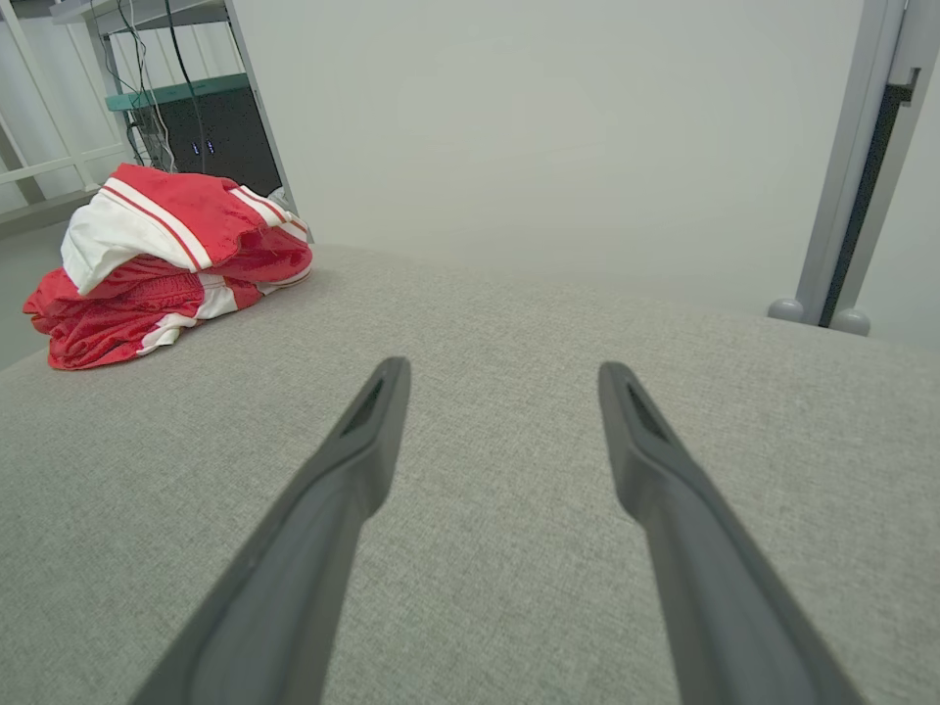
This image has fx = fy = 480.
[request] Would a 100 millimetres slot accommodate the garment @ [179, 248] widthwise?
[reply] No
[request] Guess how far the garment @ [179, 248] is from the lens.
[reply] Estimated at 377 millimetres.
